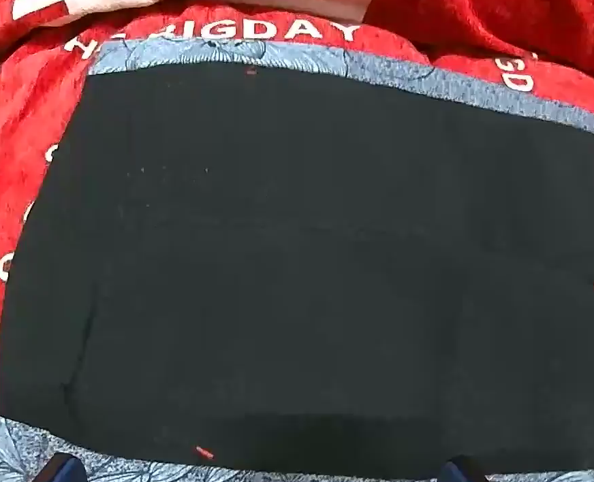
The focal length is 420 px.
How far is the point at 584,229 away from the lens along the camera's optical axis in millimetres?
228

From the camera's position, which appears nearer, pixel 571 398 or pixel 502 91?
pixel 571 398

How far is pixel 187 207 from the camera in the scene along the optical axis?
0.23 metres

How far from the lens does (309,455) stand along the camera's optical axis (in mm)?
176

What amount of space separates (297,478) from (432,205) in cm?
16.5

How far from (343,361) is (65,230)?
179 mm

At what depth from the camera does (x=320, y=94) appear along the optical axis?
0.902 ft

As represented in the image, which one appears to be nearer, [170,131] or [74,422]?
[74,422]

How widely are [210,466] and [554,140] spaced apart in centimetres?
30.6

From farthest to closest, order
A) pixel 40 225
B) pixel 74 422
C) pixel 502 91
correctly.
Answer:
1. pixel 502 91
2. pixel 40 225
3. pixel 74 422

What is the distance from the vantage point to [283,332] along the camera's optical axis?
0.20 meters

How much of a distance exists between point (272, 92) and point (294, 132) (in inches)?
1.54

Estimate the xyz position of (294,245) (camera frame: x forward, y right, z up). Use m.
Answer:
(0.222, -0.001, -0.002)

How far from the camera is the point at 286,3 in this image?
333mm

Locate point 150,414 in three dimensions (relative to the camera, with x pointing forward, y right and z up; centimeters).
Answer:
(18.2, -7.1, -8.2)

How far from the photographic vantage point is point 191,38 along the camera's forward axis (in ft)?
0.99

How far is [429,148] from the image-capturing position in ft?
0.84

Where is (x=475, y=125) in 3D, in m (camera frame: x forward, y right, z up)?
(0.268, 0.123, 0.085)

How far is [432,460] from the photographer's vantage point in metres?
0.17

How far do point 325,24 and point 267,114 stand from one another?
137 mm

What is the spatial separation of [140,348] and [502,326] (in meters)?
0.19

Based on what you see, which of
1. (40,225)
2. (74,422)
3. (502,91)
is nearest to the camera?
(74,422)
